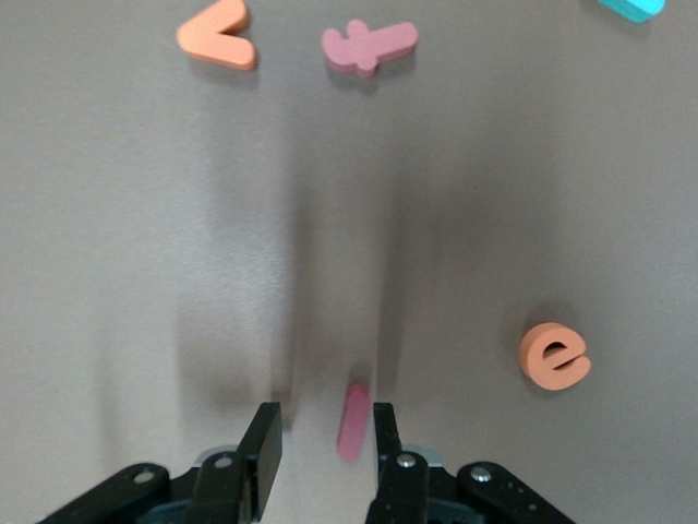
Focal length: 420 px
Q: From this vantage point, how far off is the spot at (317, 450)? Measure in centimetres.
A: 16.7 cm.
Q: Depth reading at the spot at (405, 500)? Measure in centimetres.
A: 9.3 cm.
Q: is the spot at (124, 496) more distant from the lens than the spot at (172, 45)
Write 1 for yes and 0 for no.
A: 0
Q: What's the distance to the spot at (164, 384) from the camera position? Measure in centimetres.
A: 16.1 cm.
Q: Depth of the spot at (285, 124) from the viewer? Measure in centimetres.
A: 15.4 cm.
